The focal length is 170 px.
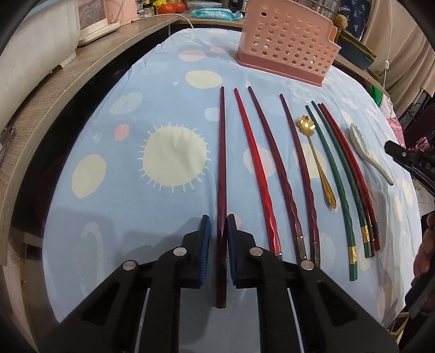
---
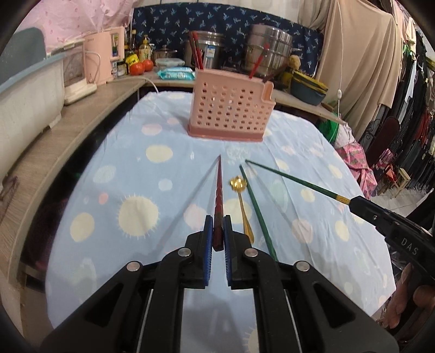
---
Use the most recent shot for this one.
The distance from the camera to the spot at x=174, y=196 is 24 cm.
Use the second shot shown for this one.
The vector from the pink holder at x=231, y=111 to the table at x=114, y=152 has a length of 25 cm.
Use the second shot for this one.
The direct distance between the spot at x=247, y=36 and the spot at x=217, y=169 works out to 89 cm.
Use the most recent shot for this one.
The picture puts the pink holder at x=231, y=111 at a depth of 33 cm.
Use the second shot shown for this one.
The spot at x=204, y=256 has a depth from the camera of 8 cm.
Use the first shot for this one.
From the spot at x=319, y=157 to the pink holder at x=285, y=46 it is 20 cm.
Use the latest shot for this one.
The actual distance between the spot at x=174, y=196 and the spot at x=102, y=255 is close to 14 cm.
